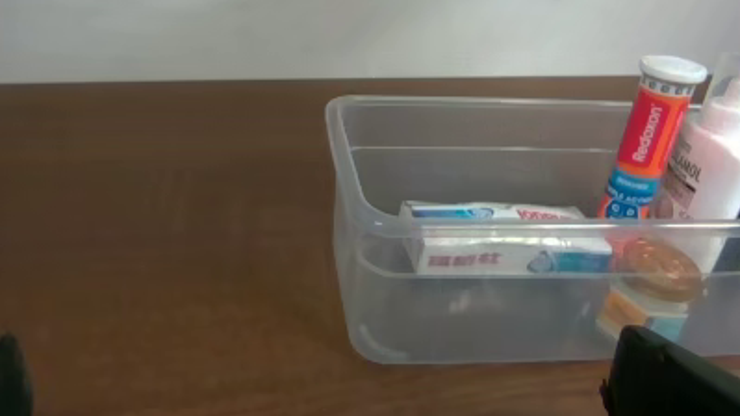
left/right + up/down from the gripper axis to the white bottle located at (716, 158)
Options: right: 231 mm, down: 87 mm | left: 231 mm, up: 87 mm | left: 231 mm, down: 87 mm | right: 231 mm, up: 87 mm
right: 231 mm, down: 87 mm
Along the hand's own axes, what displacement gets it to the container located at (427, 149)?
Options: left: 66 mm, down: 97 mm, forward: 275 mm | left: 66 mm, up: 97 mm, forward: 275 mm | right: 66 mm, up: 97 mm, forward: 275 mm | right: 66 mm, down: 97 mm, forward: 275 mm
right: 66 mm, down: 97 mm, forward: 275 mm
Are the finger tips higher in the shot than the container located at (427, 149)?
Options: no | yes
no
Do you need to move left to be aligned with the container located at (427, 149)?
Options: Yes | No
No
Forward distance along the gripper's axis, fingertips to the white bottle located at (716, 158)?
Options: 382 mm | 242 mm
242 mm
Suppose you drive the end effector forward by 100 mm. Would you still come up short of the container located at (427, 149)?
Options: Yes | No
Yes
